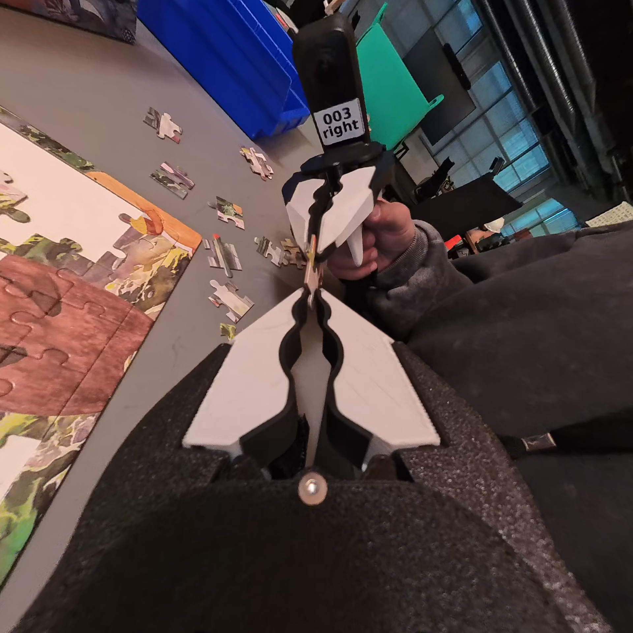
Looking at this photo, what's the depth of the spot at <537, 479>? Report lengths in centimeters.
roughly 17.0 cm
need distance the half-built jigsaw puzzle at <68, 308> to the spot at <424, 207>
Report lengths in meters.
roughly 1.449 m
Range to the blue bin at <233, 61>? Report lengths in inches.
roughly 13.9 in
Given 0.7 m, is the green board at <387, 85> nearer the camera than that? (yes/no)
no
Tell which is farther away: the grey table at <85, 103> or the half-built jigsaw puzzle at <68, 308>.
the grey table
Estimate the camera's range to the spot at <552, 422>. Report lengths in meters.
roughly 0.180 m
